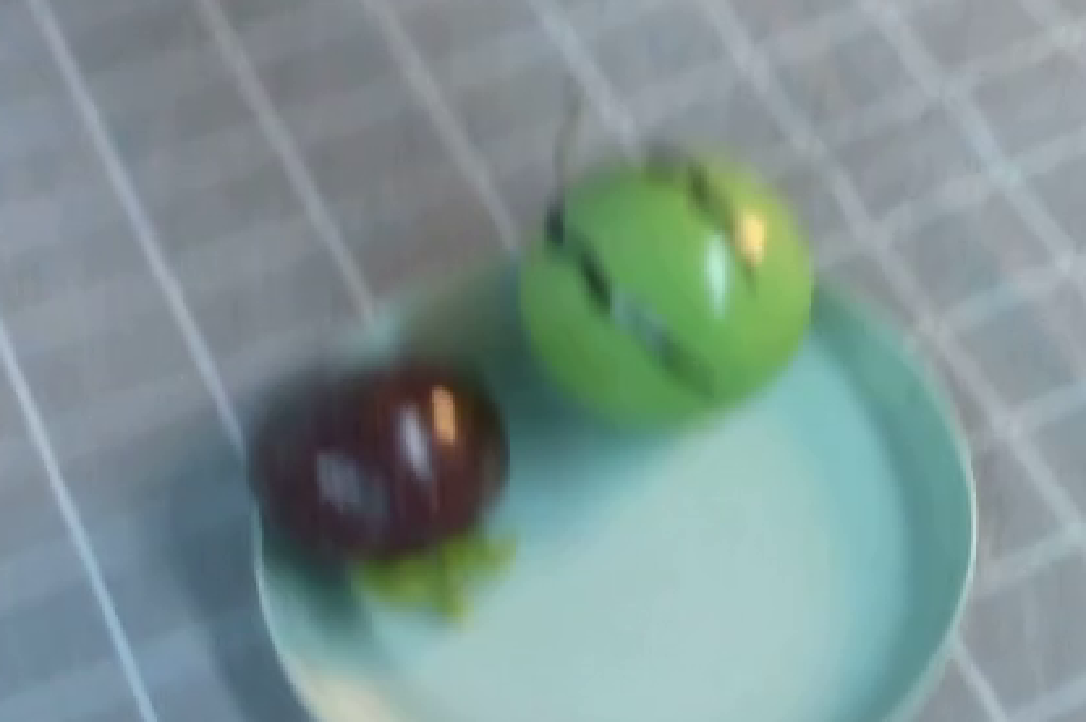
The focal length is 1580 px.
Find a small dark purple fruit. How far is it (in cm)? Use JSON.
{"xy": [385, 461], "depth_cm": 37.3}
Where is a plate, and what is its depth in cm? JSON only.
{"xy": [718, 623], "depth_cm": 41.3}
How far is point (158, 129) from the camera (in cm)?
48.6
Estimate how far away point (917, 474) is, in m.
0.429
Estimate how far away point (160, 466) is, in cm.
43.4
